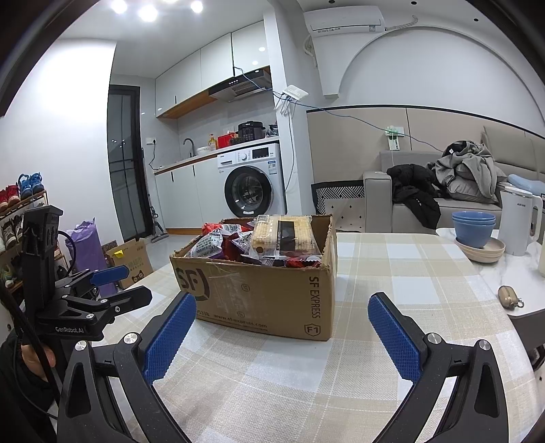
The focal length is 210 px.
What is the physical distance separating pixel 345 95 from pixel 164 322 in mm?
2664

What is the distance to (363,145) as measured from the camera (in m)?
2.084

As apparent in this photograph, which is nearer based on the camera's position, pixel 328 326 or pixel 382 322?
pixel 382 322

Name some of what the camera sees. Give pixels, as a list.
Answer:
- beige dish (480,254)
- white kettle (519,220)
- small brown pouch (508,296)

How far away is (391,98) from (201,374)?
8.959ft

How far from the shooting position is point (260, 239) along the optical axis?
0.218 meters

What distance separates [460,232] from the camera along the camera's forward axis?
0.522 m

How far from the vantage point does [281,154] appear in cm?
192.3

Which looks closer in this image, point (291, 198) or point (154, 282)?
point (154, 282)

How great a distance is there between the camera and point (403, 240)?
485 millimetres

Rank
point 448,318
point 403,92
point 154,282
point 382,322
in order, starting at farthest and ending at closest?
point 403,92 → point 154,282 → point 448,318 → point 382,322

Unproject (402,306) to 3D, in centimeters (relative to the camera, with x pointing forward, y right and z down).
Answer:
(25.9, 17.6, 10.4)

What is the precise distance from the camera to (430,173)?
1375 millimetres

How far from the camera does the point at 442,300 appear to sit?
24.7cm

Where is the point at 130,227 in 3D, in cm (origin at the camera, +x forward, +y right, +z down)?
(239.8, -218.6, -12.7)

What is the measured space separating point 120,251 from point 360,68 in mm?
3074

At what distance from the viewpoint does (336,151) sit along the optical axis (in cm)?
222.2

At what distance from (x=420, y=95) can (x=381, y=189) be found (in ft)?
5.244
